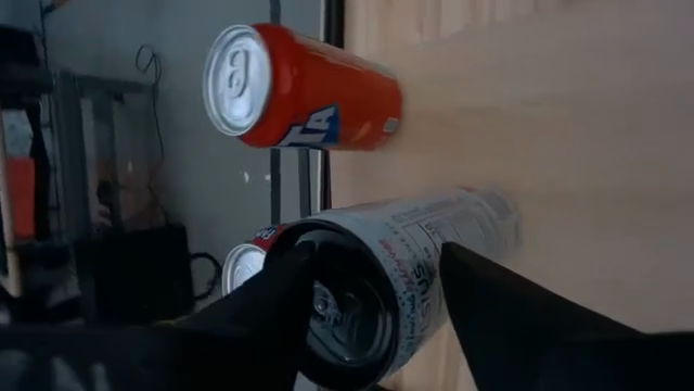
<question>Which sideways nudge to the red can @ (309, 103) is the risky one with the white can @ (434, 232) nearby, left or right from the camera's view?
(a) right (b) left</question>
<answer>a</answer>
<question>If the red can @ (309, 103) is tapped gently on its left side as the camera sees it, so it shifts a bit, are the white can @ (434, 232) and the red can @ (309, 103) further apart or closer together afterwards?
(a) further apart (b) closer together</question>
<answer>b</answer>
